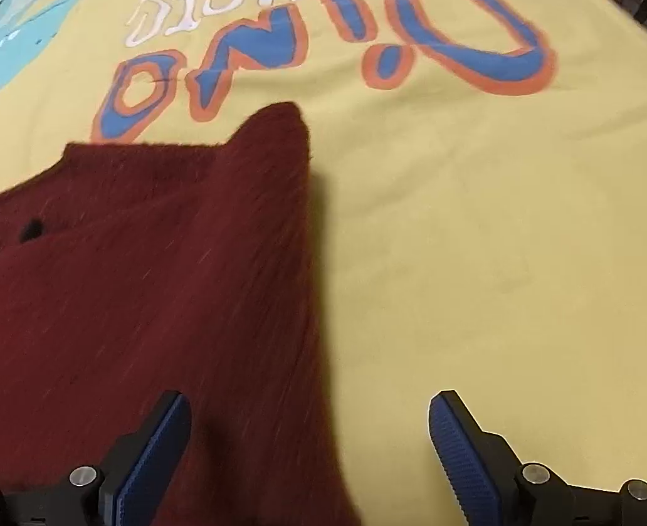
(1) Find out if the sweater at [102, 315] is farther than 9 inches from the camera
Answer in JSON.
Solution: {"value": false}
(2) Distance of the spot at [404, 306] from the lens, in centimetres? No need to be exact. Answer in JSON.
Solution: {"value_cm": 17}
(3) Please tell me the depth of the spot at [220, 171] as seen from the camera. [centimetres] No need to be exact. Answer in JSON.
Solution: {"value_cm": 18}
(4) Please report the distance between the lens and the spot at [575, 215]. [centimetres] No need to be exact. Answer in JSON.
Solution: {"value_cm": 17}
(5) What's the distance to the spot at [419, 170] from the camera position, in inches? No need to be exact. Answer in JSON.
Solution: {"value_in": 8}
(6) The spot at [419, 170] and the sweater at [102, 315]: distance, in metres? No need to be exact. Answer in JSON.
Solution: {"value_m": 0.18}
